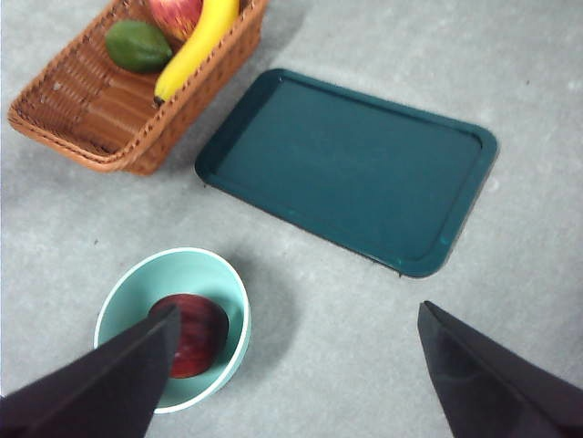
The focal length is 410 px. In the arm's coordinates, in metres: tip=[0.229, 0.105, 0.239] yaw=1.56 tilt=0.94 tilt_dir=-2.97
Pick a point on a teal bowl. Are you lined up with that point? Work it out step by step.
Teal bowl: at (197, 271)
Going straight down, the gripper lands at: (365, 408)
Offset right in the image ≈ -0.134 m
Offset up in the image ≈ 0.107 m
Image right, in the arm's axes = (cos(yaw), sin(yaw)) = (cos(1.56), sin(1.56)) = (0.011, 1.000)
Image up, in the arm's axes = (-sin(yaw), cos(yaw)) = (-1.000, 0.011)
Move = offset right × image right + offset up × image up = -0.134 × (0.011, 1.000) + 0.107 × (-1.000, 0.011) = (-0.108, -0.133) m
Target = tip + move = (0.229, 0.105) + (-0.108, -0.133) = (0.121, -0.028) m
Length of the move = √((-0.108)² + (-0.133)²) = 0.171 m
Lined up (within 0.02 m)? 0.171 ≥ 0.02, so no
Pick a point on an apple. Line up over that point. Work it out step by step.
Apple: at (203, 318)
Going straight down, the gripper lands at: (365, 408)
Offset right in the image ≈ -0.113 m
Offset up in the image ≈ 0.057 m
Image right, in the arm's axes = (cos(yaw), sin(yaw)) = (cos(1.56), sin(1.56)) = (0.011, 1.000)
Image up, in the arm's axes = (-sin(yaw), cos(yaw)) = (-1.000, 0.011)
Move = offset right × image right + offset up × image up = -0.113 × (0.011, 1.000) + 0.057 × (-1.000, 0.011) = (-0.058, -0.112) m
Target = tip + move = (0.229, 0.105) + (-0.058, -0.112) = (0.171, -0.007) m
Length of the move = √((-0.058)² + (-0.112)²) = 0.126 m
Lined up before moving (within 0.02 m)? 0.126 ≥ 0.02, so no
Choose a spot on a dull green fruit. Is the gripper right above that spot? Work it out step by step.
Dull green fruit: at (137, 45)
Going straight down, the gripper lands at: (365, 408)
Offset right in the image ≈ -0.218 m
Offset up in the image ≈ 0.365 m
Image right, in the arm's axes = (cos(yaw), sin(yaw)) = (cos(1.56), sin(1.56)) = (0.011, 1.000)
Image up, in the arm's axes = (-sin(yaw), cos(yaw)) = (-1.000, 0.011)
Move = offset right × image right + offset up × image up = -0.218 × (0.011, 1.000) + 0.365 × (-1.000, 0.011) = (-0.367, -0.214) m
Target = tip + move = (0.229, 0.105) + (-0.367, -0.214) = (-0.138, -0.109) m
Length of the move = √((-0.367)² + (-0.214)²) = 0.425 m
Lined up (within 0.02 m)? 0.425 ≥ 0.02, so no
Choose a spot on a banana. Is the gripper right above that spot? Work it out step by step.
Banana: at (219, 14)
Going straight down, the gripper lands at: (365, 408)
Offset right in the image ≈ -0.120 m
Offset up in the image ≈ 0.384 m
Image right, in the arm's axes = (cos(yaw), sin(yaw)) = (cos(1.56), sin(1.56)) = (0.011, 1.000)
Image up, in the arm's axes = (-sin(yaw), cos(yaw)) = (-1.000, 0.011)
Move = offset right × image right + offset up × image up = -0.120 × (0.011, 1.000) + 0.384 × (-1.000, 0.011) = (-0.385, -0.116) m
Target = tip + move = (0.229, 0.105) + (-0.385, -0.116) = (-0.156, -0.011) m
Length of the move = √((-0.385)² + (-0.116)²) = 0.402 m
Lined up (within 0.02 m)? 0.402 ≥ 0.02, so no
